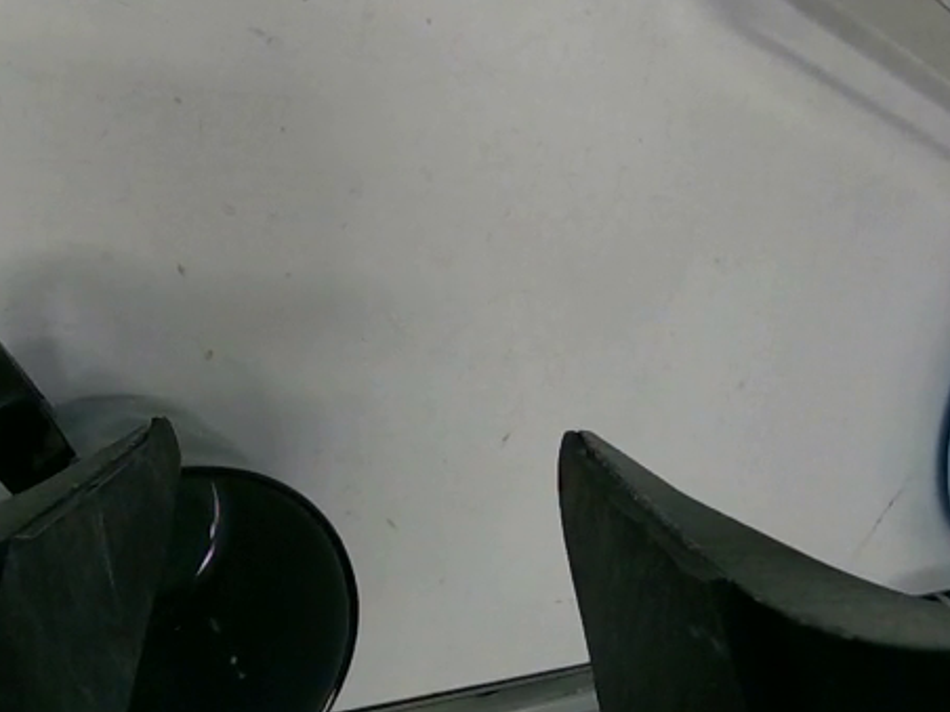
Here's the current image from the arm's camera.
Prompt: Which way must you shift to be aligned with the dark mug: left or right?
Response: Confirmed: left.

